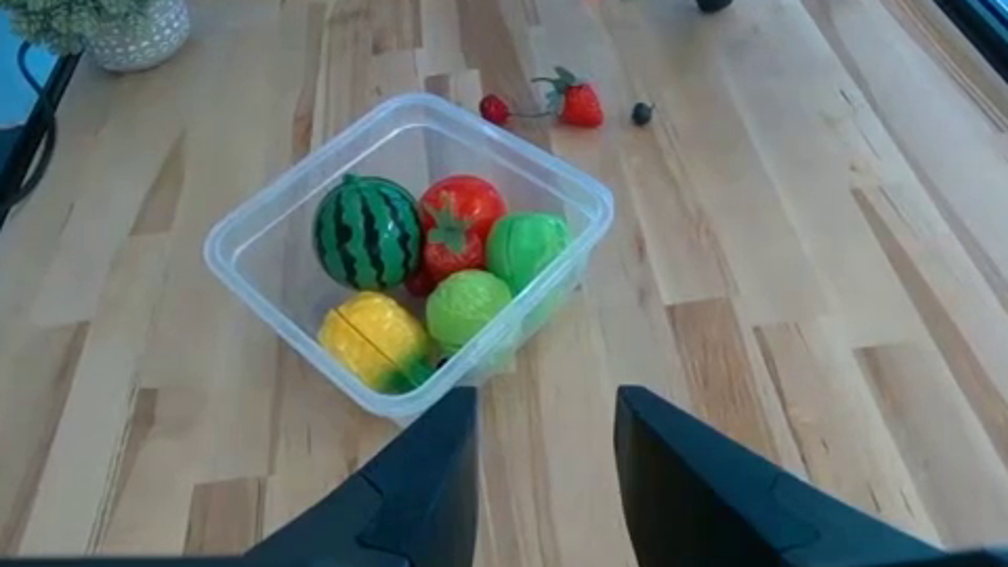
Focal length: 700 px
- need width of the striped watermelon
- 5.8cm
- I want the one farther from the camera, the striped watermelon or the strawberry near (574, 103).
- the strawberry
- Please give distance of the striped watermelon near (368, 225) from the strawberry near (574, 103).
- 20.5cm
